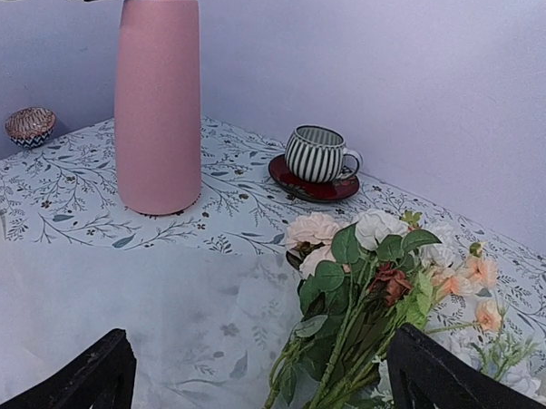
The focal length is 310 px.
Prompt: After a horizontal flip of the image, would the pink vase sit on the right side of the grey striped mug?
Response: yes

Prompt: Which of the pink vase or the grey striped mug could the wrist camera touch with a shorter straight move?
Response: the pink vase

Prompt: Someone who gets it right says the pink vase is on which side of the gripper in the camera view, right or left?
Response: left

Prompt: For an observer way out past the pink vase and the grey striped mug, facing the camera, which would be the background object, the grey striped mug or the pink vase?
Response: the pink vase

